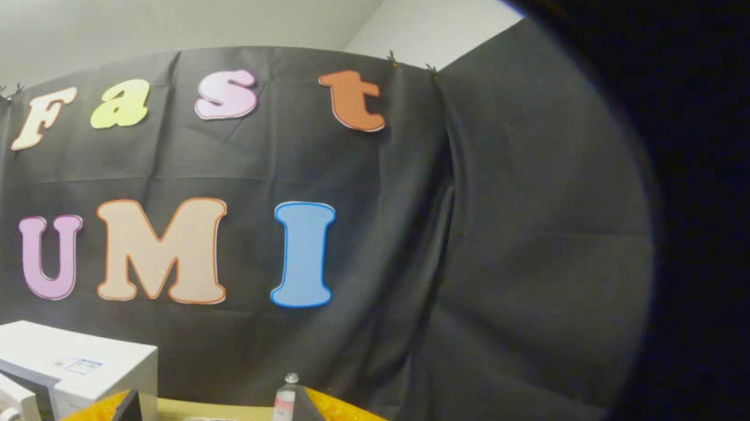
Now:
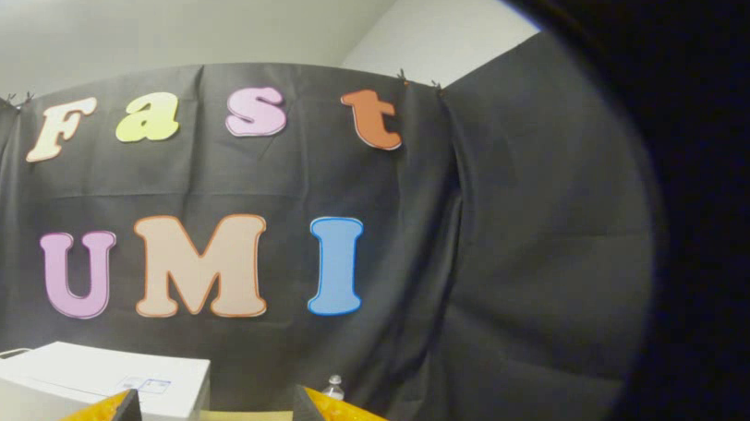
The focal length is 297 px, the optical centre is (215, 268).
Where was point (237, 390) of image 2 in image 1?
[196, 381]
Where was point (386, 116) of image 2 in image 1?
[369, 97]
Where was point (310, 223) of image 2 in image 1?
[275, 208]
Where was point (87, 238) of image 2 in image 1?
[58, 222]
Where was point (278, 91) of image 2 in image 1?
[251, 74]
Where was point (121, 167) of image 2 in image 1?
[92, 153]
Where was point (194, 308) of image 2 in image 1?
[152, 293]
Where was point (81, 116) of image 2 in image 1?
[62, 105]
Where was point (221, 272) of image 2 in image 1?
[179, 257]
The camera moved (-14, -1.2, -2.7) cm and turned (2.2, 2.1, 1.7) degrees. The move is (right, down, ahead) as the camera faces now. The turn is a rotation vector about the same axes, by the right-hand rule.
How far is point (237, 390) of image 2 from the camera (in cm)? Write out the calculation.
In image 1: (196, 381)
Lens distortion: too large to triangulate
Estimated depth ≈ 81.0 cm
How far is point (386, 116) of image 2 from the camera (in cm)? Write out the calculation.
In image 1: (369, 97)
Lens distortion: too large to triangulate
Estimated depth ≈ 77.2 cm
